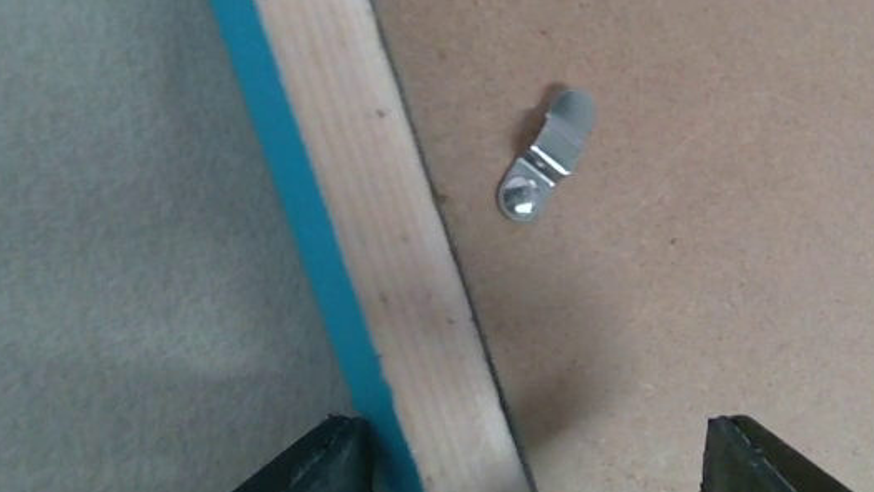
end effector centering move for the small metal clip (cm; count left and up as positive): [-0.3, 3.2]
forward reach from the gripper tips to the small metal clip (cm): 4.1
